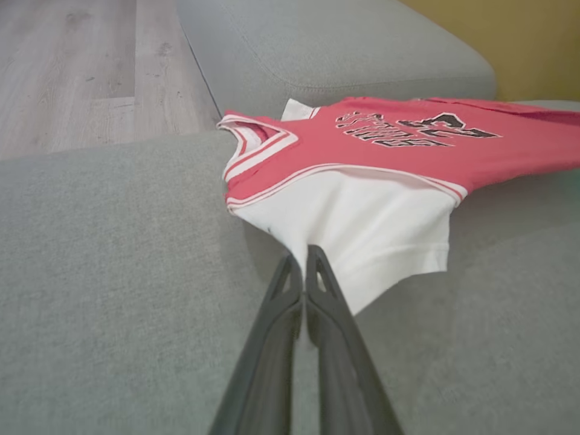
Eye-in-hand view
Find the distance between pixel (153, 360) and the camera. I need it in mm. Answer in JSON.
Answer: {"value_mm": 160}
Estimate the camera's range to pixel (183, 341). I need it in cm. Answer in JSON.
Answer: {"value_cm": 16.7}
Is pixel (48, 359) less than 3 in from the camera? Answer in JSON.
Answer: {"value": false}
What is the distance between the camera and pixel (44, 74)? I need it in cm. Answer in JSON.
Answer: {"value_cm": 103.1}
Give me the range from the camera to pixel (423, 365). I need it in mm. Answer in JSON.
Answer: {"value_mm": 167}
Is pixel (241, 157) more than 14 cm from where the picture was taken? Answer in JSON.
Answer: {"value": true}
